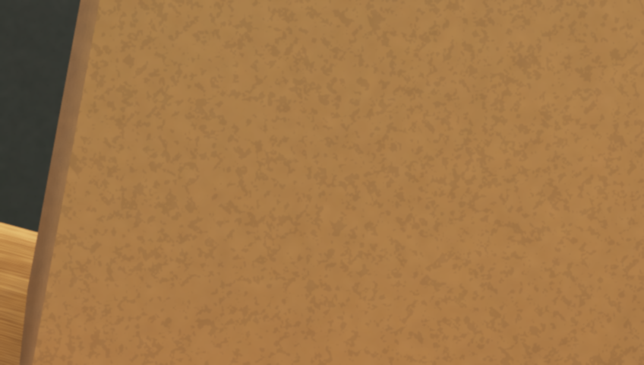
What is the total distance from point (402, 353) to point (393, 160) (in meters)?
0.062

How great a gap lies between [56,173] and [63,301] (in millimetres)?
175

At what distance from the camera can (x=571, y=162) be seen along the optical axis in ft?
1.947

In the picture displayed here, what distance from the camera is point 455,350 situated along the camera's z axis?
0.597m

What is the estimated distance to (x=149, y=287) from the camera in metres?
0.582

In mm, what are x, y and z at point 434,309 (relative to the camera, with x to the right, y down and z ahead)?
(36, 40, 595)

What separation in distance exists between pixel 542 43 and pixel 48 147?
2.600 meters

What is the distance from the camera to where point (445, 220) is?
59.1cm

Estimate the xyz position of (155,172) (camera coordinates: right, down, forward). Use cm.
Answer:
(-5.1, -0.3, 57.7)

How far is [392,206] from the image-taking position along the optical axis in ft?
1.929

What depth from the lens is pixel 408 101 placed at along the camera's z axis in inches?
22.98

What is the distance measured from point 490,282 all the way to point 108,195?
0.123 meters

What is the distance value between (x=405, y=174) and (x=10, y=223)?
2596 millimetres

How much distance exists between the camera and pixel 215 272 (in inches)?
22.97

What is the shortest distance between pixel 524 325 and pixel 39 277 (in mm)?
210

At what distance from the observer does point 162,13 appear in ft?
1.869

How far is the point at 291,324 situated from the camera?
589 millimetres

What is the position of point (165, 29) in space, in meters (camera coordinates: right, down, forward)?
(-0.047, -0.046, 0.571)
